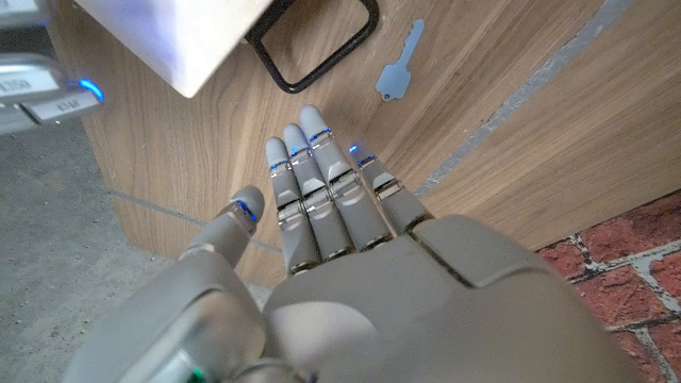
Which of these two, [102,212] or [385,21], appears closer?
[385,21]

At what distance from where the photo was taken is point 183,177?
410mm

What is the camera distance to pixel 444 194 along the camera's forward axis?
0.359m

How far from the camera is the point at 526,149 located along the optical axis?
0.950 ft

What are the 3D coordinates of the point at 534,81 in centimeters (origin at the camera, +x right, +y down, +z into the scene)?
(19.8, -10.6, 23.7)

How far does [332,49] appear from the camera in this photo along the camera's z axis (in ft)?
0.791

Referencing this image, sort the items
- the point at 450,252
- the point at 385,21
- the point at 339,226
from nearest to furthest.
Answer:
1. the point at 450,252
2. the point at 339,226
3. the point at 385,21

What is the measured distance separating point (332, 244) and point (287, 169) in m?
0.048

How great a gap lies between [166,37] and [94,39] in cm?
22.3

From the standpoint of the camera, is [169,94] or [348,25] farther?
[169,94]

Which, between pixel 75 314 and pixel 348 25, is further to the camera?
pixel 75 314

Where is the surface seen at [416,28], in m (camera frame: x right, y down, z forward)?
(0.075, -0.143, 0.219)

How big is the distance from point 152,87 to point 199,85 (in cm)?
20.1

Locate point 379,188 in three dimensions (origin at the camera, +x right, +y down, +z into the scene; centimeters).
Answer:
(2.2, -0.4, 11.8)

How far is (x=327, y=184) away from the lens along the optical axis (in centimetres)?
12.0

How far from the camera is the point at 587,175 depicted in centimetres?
30.4

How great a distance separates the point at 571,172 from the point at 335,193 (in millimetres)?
357

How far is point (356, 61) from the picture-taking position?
0.245 meters

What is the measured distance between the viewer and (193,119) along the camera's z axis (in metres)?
0.324

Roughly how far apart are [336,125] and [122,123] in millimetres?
312

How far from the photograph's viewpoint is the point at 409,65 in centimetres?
24.2

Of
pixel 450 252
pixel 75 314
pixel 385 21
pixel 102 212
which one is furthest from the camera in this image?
pixel 102 212

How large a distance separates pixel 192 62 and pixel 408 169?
0.886 feet
